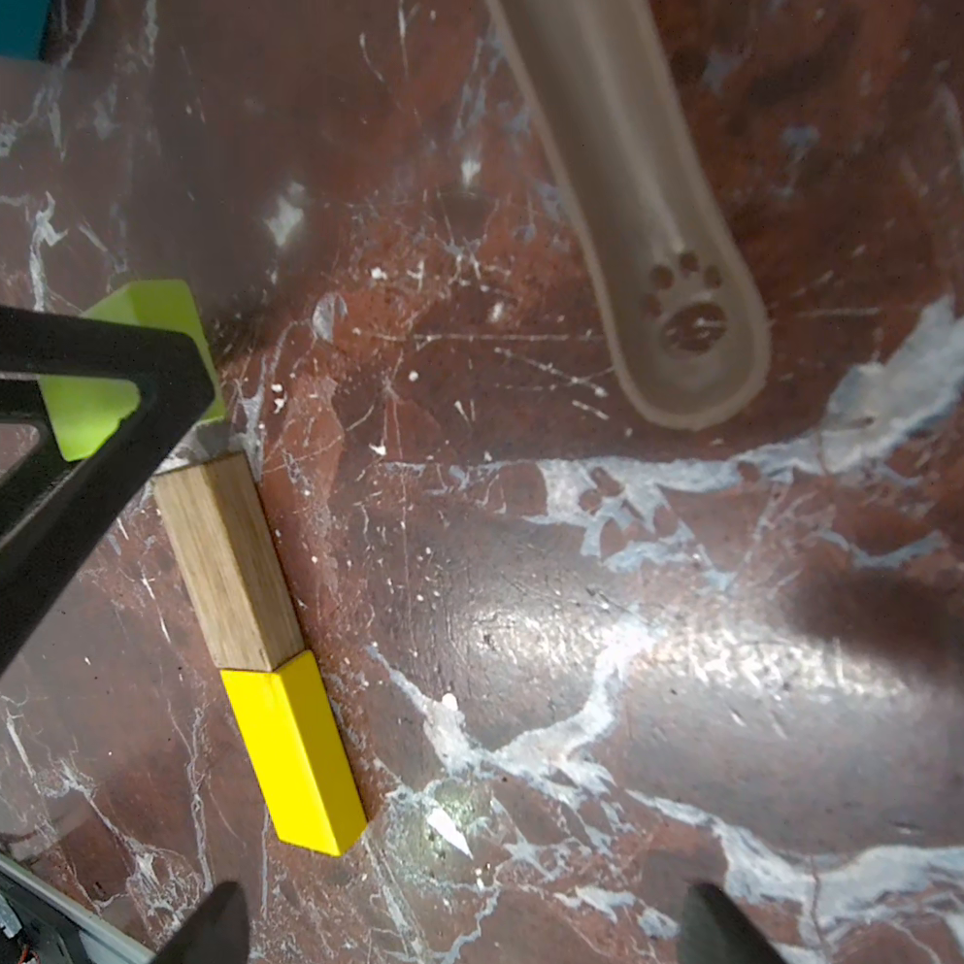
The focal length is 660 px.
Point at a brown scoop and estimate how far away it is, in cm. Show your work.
Pixel: (601, 141)
Edges: (563, 197), (694, 149)
Apparent span = sqrt((694 - 563)^2 + (197 - 149)^2) = 140 px
Physical span ≈ 1.9 cm
Depth = focal length * physical span / apparent span = 660 * 1.9 / 140 = 9.0 cm
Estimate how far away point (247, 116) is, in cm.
15.2
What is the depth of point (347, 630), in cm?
19.2
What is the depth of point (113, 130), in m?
0.179
